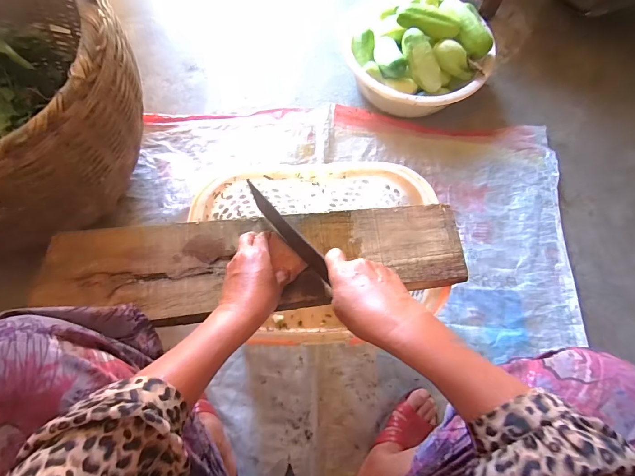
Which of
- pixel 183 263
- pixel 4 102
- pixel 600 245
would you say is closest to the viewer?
pixel 183 263

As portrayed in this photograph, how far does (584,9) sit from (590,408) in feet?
3.822

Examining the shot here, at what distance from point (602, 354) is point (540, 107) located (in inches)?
35.26

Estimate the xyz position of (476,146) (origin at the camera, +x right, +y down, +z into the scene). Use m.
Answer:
(0.384, -0.221, 0.849)

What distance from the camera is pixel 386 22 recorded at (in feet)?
3.030

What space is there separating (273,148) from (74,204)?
0.445 metres

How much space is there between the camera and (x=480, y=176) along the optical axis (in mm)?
857

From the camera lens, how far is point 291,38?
100.9 cm

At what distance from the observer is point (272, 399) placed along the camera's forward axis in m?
0.676

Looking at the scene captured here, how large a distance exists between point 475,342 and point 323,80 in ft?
2.526

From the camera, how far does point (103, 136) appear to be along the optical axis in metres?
0.513

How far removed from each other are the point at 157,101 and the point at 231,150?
25.7cm

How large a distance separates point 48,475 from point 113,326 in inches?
7.50

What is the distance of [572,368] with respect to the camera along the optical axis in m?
0.350

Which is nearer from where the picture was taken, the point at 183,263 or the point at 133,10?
the point at 183,263

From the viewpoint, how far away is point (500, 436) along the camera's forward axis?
27.6 centimetres

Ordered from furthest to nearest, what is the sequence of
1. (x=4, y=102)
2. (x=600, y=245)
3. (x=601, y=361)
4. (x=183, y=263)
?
(x=600, y=245) > (x=4, y=102) > (x=183, y=263) > (x=601, y=361)

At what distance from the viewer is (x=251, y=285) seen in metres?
0.397

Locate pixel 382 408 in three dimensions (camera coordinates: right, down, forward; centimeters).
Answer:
(13.0, 33.9, 68.8)

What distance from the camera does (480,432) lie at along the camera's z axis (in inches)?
11.29

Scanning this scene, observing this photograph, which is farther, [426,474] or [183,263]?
[183,263]

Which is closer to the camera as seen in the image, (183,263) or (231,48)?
(183,263)

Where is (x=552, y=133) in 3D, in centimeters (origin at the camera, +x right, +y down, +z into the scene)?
(63.3, -28.2, 94.9)
